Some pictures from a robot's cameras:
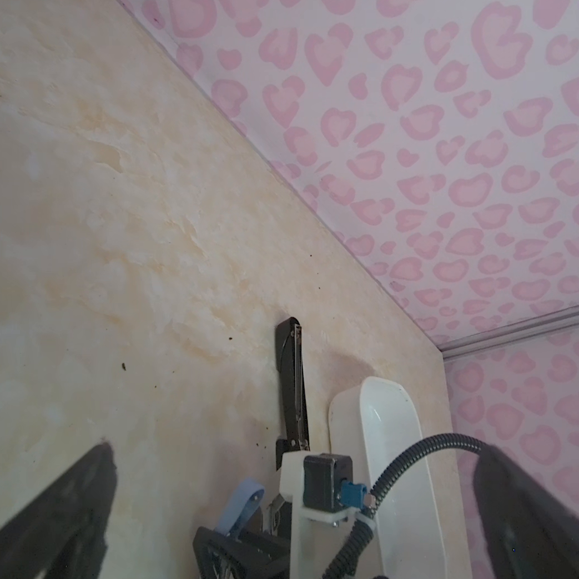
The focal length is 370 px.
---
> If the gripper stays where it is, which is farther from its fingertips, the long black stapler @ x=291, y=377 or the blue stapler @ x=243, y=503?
long black stapler
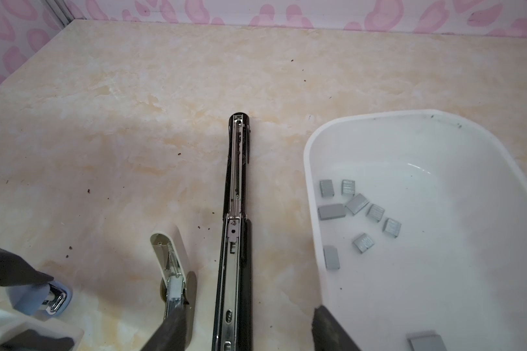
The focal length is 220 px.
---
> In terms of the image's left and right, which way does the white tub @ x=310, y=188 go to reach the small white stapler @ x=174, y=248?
left
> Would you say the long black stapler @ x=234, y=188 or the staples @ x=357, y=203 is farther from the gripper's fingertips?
staples
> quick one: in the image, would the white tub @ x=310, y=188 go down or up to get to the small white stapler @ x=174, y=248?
down
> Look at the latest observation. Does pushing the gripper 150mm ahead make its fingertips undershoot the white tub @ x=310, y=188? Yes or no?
No
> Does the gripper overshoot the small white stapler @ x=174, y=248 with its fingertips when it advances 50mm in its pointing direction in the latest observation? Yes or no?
No
